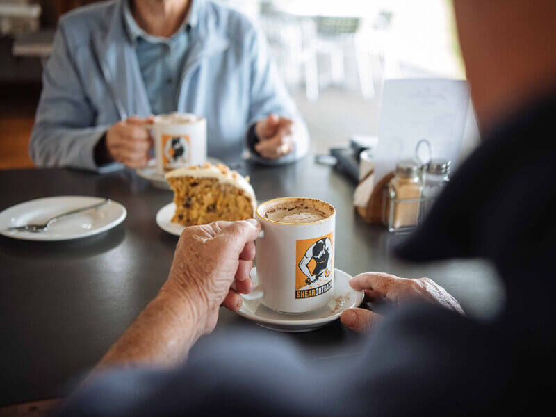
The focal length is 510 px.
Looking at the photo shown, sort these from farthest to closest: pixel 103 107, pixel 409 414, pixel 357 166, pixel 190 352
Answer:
pixel 103 107 > pixel 357 166 > pixel 190 352 > pixel 409 414

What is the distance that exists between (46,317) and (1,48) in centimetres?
560

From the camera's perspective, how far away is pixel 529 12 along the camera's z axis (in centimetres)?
45

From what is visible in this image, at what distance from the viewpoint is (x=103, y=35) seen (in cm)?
172

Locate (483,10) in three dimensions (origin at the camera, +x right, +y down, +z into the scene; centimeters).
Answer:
(19, -18, 46)

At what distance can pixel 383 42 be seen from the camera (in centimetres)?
671

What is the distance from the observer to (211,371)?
1.87 feet

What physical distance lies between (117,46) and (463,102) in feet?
3.88

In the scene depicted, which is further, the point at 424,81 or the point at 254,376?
the point at 424,81

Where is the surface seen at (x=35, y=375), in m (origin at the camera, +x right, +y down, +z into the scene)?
(-0.30, 0.21, 0.62)

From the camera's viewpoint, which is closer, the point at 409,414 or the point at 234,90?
the point at 409,414

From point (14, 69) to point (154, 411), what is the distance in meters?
5.78

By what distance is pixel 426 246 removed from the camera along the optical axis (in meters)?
0.81

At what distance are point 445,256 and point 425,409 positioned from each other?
1.04 ft

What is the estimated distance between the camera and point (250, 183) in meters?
1.36

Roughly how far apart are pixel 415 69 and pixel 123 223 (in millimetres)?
6389

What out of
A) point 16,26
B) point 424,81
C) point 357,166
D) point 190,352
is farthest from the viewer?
point 16,26

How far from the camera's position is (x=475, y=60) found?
0.49 metres

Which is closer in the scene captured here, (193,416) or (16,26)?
(193,416)

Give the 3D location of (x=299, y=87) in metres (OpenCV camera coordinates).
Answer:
(0.27, -1.54, 6.45)

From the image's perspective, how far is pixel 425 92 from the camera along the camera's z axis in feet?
3.46

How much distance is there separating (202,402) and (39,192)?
93 cm

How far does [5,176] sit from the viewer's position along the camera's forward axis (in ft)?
4.59
